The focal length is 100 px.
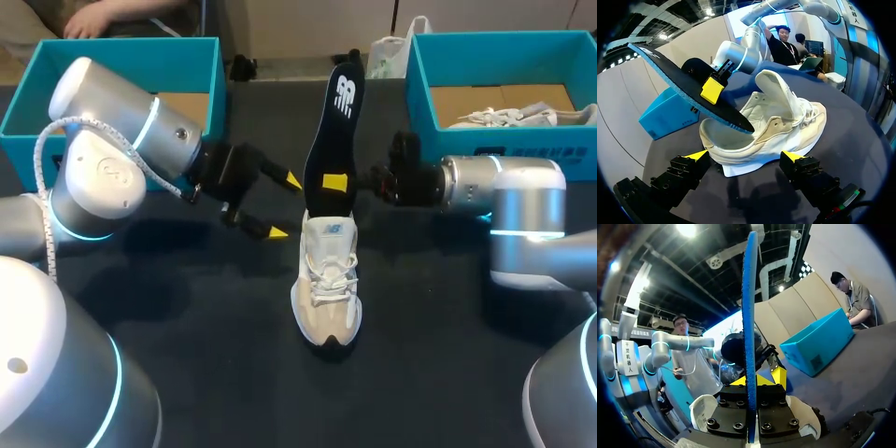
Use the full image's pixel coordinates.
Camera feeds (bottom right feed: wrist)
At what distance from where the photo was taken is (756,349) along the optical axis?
0.232 meters

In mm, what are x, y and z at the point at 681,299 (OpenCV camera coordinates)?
(-3626, -1992, 3698)

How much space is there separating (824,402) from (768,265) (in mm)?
5553

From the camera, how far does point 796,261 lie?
4.164 m

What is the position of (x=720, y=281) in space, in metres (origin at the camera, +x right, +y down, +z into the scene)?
(-1.589, -2.812, 4.021)

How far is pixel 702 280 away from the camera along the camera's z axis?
11.514 feet

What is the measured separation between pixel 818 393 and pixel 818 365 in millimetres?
117

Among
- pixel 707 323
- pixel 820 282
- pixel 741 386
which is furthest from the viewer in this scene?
pixel 707 323

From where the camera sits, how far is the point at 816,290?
185.4cm

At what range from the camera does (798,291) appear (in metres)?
2.100

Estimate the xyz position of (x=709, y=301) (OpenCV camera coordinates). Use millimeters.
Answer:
(-2409, -2089, 4817)

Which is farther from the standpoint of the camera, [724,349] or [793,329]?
[793,329]

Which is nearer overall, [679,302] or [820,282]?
[820,282]

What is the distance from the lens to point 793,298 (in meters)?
2.162

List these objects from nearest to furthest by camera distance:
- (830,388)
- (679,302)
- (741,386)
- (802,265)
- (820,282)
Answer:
(741,386) → (830,388) → (820,282) → (679,302) → (802,265)

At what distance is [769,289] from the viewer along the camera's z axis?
565.2cm

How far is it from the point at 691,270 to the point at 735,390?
4.675 metres

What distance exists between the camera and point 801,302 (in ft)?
6.928

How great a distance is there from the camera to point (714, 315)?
578.9 centimetres

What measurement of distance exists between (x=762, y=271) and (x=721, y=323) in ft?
13.692

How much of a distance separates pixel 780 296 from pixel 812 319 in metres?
0.982

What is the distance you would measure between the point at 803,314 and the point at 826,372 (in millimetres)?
2213
